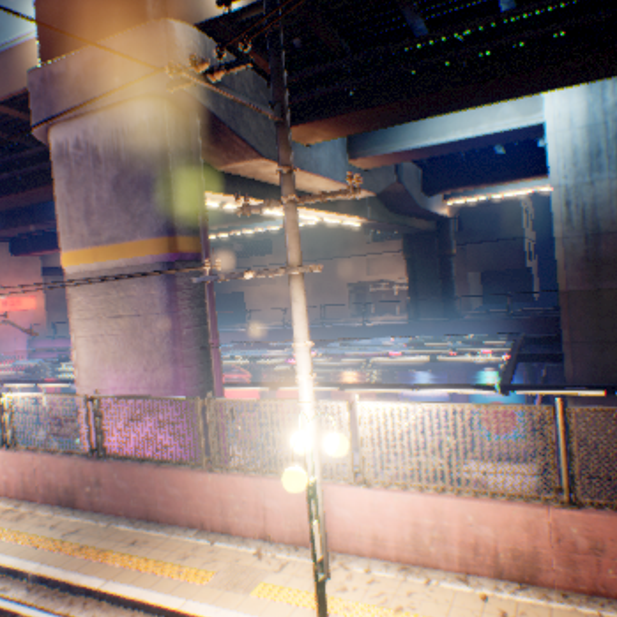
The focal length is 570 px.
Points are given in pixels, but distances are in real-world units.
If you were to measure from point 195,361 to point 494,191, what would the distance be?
2644 cm

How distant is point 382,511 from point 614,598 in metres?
2.72

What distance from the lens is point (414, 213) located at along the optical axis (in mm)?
31253

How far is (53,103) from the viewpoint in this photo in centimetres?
1176

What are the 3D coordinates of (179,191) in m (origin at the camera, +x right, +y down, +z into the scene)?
(-2.67, -2.39, 11.25)

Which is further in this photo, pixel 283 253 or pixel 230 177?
pixel 283 253

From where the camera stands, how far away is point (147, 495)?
9642 millimetres

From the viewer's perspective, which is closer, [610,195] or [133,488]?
[133,488]

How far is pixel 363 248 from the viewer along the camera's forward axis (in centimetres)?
5337

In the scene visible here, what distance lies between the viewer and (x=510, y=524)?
7.37 metres

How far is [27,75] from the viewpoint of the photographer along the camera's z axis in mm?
13116

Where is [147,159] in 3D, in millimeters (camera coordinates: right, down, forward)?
(-3273, -2992, 11006)

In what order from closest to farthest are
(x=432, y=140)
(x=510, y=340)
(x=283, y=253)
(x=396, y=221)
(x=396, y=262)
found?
(x=432, y=140)
(x=510, y=340)
(x=396, y=221)
(x=396, y=262)
(x=283, y=253)

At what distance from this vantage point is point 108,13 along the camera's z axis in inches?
435

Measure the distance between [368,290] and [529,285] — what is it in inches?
589

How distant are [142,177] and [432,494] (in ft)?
25.8

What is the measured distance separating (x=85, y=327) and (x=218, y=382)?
326 cm

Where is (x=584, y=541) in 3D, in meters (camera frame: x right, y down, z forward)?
(3.15, 2.71, 7.07)

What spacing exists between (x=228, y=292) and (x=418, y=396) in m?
32.3

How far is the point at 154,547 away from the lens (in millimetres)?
8774

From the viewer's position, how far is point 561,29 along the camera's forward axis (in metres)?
11.6

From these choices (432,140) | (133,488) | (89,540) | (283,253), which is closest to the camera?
(89,540)
